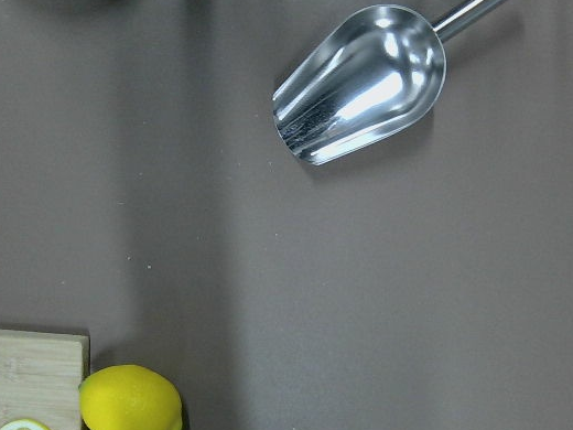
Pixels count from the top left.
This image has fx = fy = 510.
At what distance from the camera does the point at (148,323) appear, in inches? Reply in plain English.
I'd estimate 18.3 inches.

Let me know the depth of the point at (411,394). I need it in inches. Reply in plain English.
Roughly 18.0 inches from the viewpoint.

Report the depth value at the point at (443,17). I need it in inches. Reply in plain English.
Maybe 15.6 inches.

Depth of the point at (342,0) from the viewer, in inches? Reply in plain English.
I'd say 17.4 inches.

Range to the point at (34,29), in inches? Reply in plain English.
The camera is 17.8 inches from the point at (34,29).

How far back from the lens is the point at (478,342), in inches? Reply in plain English.
Roughly 17.8 inches.

What's the spatial distance between the point at (443,17) and the point at (34,29), in inches? Reply in plain English.
Estimated: 13.6 inches.

Tell me the distance from the camera to the point at (331,282). I need it in inches. Reply in plain English.
Looks like 17.9 inches.

